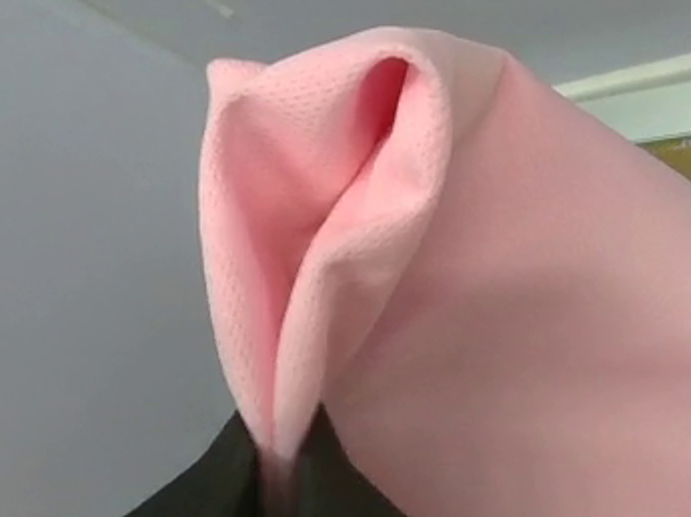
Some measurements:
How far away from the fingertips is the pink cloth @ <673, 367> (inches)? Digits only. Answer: 3.3
